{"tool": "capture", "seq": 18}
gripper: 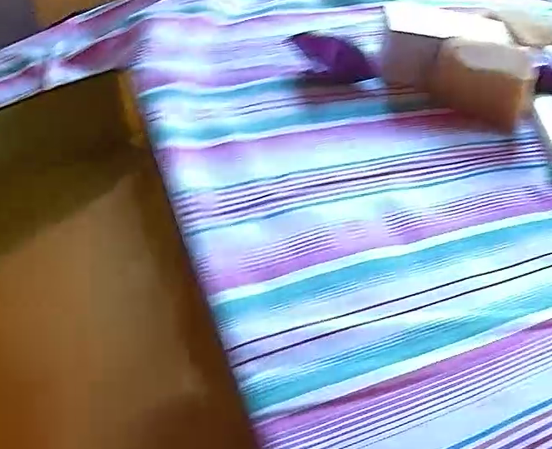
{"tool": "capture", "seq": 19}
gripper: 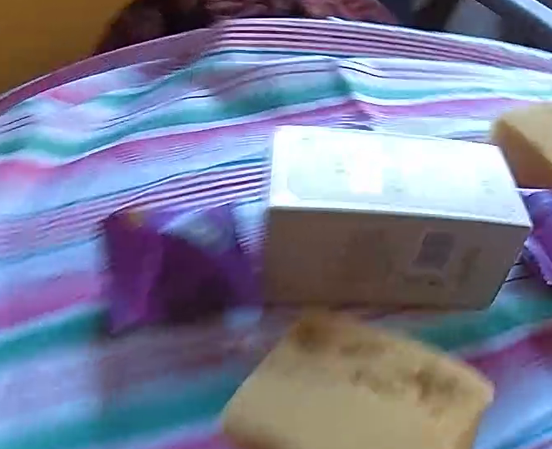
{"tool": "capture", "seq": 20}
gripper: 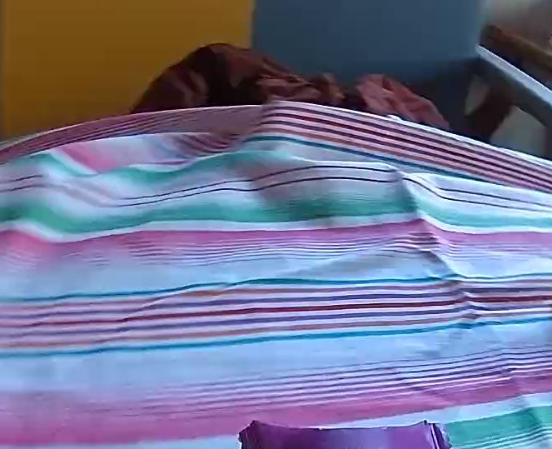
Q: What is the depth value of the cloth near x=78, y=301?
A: Close to 19.5 centimeters.
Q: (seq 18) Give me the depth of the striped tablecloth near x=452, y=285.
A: I'd say 25.2 centimeters.
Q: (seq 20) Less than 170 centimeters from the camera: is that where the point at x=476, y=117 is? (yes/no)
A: Yes
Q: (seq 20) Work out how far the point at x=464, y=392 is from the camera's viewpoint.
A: The camera is 17.6 centimeters from the point at x=464, y=392.
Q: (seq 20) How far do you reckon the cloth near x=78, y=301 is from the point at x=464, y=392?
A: That's roughly 15.7 centimeters.
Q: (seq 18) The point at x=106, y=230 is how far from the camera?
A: The camera is 27.6 centimeters from the point at x=106, y=230.
